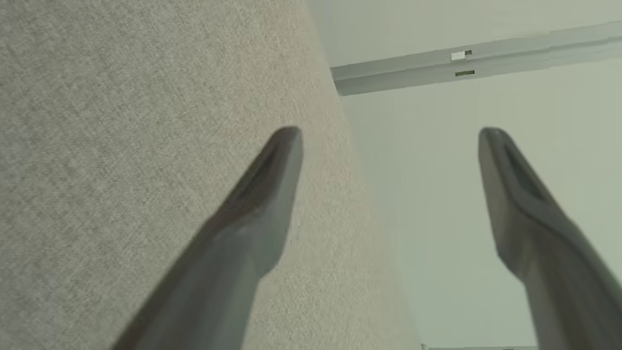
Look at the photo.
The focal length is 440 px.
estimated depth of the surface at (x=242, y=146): 258 millimetres.
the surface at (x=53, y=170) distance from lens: 156 millimetres.
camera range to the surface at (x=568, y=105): 693 millimetres.
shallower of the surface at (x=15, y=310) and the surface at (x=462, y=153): The surface at (x=15, y=310).
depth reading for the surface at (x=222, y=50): 248 millimetres.
